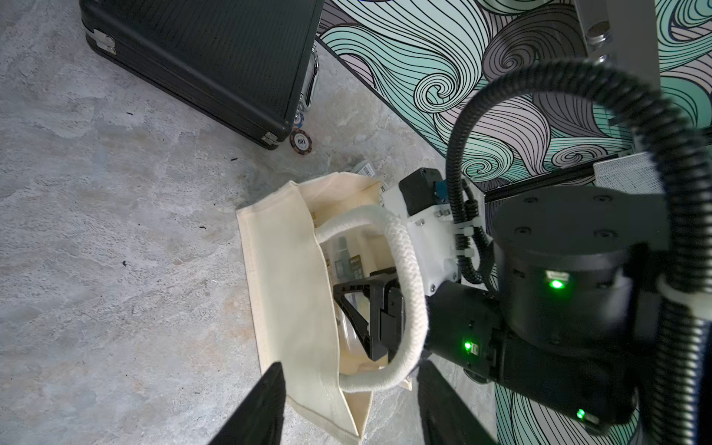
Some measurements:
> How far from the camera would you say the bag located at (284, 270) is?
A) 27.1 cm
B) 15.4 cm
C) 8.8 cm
A)
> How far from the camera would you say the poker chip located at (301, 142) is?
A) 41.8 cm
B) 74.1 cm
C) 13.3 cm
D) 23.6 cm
A)
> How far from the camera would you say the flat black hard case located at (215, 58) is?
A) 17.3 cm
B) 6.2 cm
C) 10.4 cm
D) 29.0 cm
D)
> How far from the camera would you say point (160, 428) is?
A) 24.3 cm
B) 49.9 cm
A)
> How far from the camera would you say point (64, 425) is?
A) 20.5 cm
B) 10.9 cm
A)
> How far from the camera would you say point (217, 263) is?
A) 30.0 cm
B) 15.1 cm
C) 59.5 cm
A)
